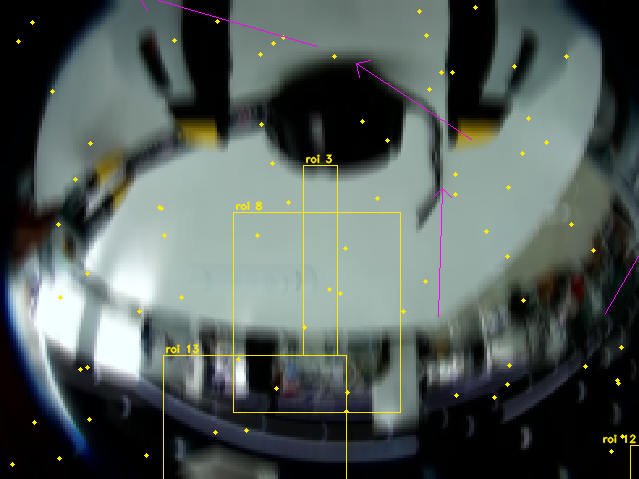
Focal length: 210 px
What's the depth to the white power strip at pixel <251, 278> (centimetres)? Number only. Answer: 40.3
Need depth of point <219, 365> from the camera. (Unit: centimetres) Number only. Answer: 286.5
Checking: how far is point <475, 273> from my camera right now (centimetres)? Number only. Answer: 38.4
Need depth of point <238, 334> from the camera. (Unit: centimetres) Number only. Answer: 293.1
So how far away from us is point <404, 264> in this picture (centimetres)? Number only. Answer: 34.6
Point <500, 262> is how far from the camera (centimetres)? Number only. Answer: 34.9
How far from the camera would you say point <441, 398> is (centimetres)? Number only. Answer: 388.8
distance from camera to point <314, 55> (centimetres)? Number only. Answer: 11.3
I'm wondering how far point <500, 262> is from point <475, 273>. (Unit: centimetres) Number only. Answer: 6.7
